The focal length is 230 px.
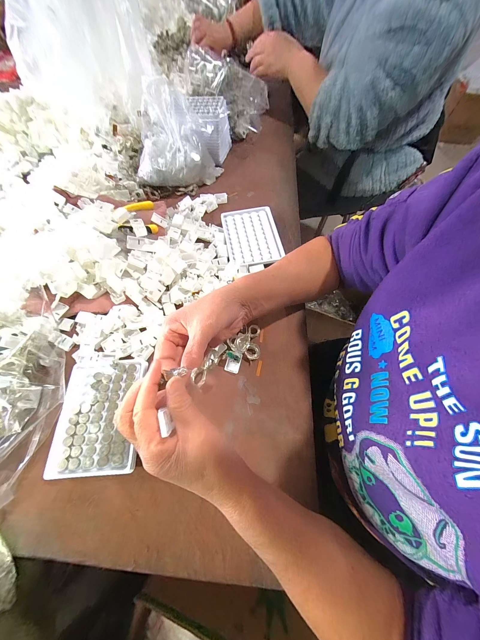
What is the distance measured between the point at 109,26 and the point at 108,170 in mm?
262

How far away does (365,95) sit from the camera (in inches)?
20.58

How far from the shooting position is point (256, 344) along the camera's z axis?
328 millimetres

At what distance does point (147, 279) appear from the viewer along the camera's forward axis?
1.136 feet

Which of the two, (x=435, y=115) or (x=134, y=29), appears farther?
(x=435, y=115)

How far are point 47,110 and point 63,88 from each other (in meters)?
0.069

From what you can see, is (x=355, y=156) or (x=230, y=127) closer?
(x=230, y=127)

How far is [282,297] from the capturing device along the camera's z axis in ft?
0.992

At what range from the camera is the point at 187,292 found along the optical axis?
0.373 meters

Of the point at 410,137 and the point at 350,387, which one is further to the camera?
the point at 410,137

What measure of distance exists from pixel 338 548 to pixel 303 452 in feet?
0.272

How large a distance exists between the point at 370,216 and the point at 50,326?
1.572ft

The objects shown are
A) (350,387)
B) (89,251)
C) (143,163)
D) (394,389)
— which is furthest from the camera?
(143,163)

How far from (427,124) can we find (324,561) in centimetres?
99.8

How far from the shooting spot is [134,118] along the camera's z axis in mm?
527

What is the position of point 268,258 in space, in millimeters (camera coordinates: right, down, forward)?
(50, -107, 402)

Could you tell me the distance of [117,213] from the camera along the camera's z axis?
15.19 inches

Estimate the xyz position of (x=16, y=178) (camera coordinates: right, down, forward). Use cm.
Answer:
(-53.3, -33.9, 55.9)

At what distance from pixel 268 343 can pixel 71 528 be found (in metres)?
0.309

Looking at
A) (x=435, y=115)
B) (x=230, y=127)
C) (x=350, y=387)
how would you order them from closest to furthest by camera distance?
1. (x=350, y=387)
2. (x=230, y=127)
3. (x=435, y=115)

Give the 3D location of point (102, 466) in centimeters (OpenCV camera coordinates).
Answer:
(-15.3, 16.3, 25.9)

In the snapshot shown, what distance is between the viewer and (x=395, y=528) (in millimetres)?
208

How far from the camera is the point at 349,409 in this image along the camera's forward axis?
0.819ft
